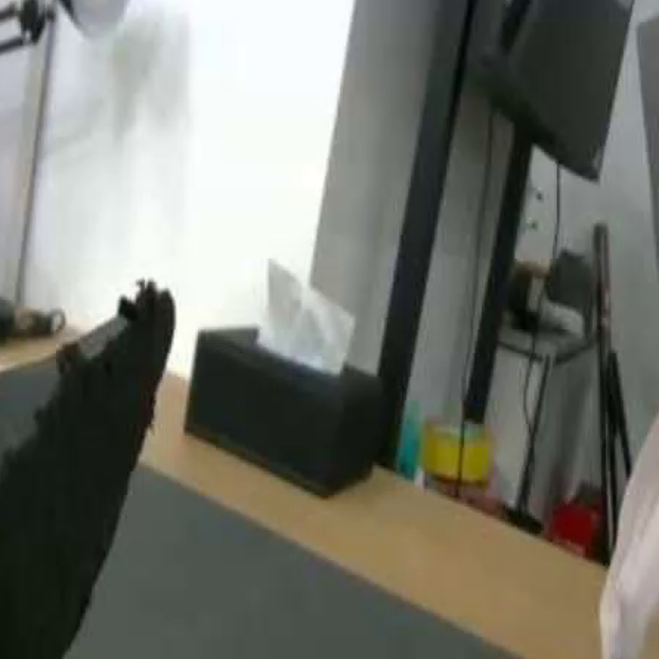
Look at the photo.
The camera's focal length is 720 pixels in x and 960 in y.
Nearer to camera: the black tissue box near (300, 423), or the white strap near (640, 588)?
The white strap.
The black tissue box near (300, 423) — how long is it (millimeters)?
About 232 millimeters.
